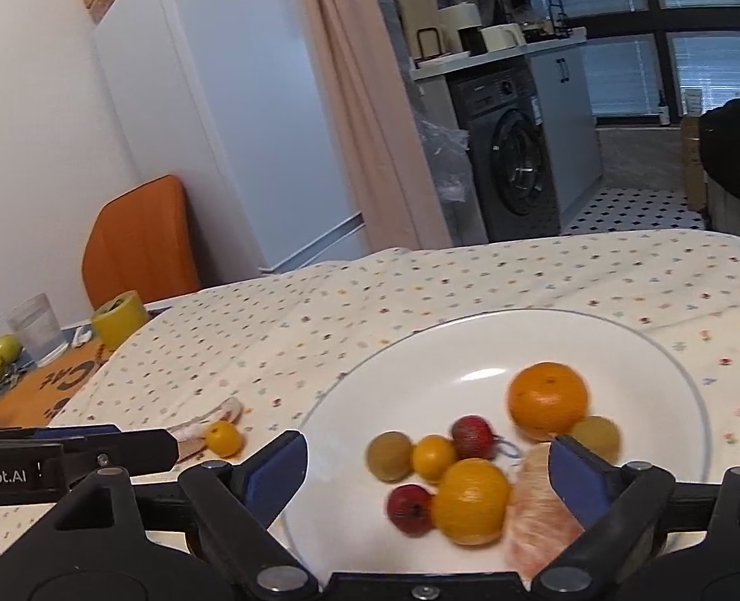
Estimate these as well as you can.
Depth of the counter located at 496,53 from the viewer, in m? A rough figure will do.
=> It's roughly 1.57 metres from the lens.
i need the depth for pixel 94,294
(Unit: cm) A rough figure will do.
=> I'd say 125 centimetres.
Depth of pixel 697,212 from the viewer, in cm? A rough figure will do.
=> Roughly 188 centimetres from the viewpoint.
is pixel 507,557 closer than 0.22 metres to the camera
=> yes
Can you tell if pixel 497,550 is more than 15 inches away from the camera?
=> no
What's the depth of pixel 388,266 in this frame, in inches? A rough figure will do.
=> It's about 20 inches away.
